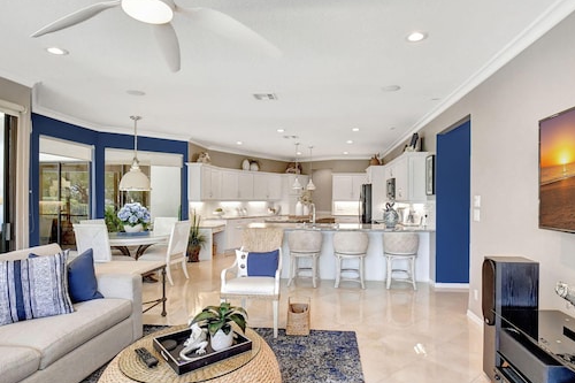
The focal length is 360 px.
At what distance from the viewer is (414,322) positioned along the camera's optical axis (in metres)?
3.77

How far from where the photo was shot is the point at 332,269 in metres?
5.80

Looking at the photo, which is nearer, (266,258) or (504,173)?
(504,173)

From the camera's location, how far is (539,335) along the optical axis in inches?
75.0

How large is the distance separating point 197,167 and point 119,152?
1.52 meters

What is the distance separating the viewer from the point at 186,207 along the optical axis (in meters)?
8.00

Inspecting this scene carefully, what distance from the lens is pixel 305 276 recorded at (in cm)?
584

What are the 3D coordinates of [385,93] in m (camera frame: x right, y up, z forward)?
(1.25, 1.23, 4.43)

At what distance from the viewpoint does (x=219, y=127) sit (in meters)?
6.76

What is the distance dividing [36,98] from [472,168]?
5590 millimetres

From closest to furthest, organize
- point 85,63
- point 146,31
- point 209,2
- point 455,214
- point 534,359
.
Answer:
point 534,359, point 209,2, point 146,31, point 85,63, point 455,214

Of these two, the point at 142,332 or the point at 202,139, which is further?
the point at 202,139

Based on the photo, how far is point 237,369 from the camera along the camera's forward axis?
73.0 inches

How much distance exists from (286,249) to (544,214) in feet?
13.0

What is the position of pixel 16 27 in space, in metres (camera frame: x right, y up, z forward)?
(-2.10, 1.28, 2.98)

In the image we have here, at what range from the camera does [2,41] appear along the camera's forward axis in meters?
3.29

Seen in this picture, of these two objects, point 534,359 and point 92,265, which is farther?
point 92,265

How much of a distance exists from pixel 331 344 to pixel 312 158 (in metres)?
8.24

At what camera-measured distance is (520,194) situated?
112 inches

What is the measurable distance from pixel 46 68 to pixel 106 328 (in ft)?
9.16

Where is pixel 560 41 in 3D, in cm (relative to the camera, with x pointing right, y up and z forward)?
(190, 104, 237)

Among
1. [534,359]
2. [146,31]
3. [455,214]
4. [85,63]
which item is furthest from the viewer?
[455,214]

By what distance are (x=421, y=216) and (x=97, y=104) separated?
535cm
